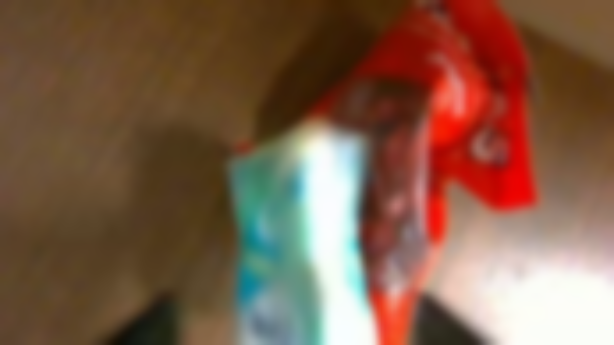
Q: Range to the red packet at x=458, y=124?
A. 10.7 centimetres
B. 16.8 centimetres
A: B
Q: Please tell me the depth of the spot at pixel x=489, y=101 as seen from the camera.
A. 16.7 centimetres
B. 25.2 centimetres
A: A
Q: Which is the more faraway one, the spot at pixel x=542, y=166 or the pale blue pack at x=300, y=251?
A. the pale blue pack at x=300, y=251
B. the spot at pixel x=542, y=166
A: B
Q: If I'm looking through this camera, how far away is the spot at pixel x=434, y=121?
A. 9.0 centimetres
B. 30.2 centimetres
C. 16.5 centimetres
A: C
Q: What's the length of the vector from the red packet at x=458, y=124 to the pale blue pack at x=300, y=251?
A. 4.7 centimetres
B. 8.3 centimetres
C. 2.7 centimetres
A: B
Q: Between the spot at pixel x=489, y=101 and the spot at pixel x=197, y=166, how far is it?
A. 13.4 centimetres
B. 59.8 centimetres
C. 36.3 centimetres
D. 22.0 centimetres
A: A
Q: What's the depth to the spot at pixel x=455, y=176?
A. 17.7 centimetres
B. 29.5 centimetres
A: A
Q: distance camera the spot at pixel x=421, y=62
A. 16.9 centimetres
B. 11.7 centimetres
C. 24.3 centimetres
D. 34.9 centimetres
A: A
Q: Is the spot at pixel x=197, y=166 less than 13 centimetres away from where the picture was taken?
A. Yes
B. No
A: B
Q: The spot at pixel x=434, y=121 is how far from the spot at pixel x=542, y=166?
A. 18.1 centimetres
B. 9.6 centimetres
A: B
